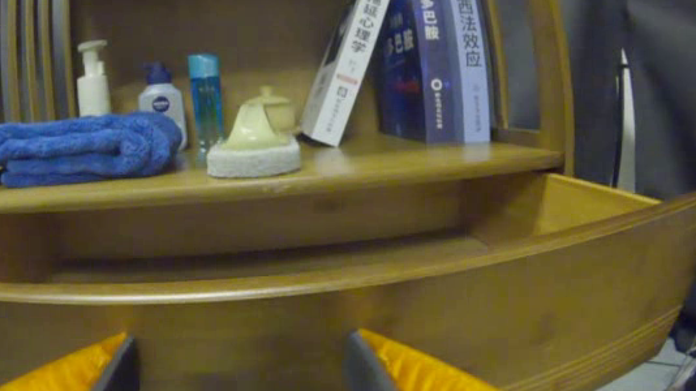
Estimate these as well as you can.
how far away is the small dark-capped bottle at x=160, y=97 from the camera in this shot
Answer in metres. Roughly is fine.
0.51 m
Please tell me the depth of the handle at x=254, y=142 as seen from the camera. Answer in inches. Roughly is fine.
12 in
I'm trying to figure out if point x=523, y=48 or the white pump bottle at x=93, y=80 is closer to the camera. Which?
the white pump bottle at x=93, y=80
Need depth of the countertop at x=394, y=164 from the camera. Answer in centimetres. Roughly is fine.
34 cm
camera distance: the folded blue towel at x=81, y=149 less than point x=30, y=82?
yes
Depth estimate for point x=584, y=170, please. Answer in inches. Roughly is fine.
37 in
